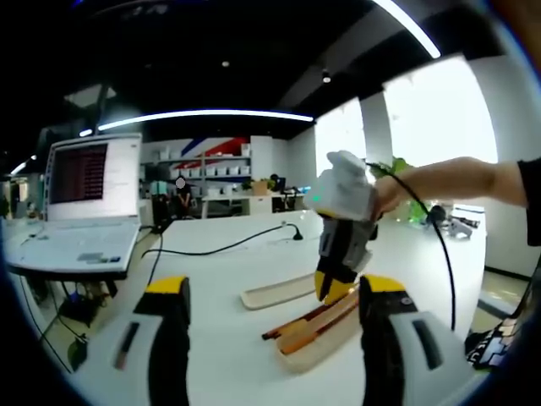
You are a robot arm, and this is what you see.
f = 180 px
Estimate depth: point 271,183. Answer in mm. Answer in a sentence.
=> Seen from the camera, point 271,183 lies at a depth of 3162 millimetres.
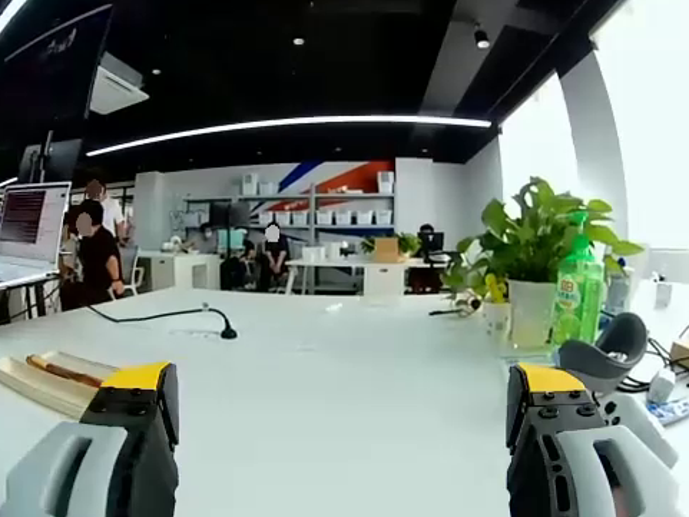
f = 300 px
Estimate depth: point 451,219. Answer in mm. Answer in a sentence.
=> Seen from the camera, point 451,219 lies at a depth of 4759 millimetres.
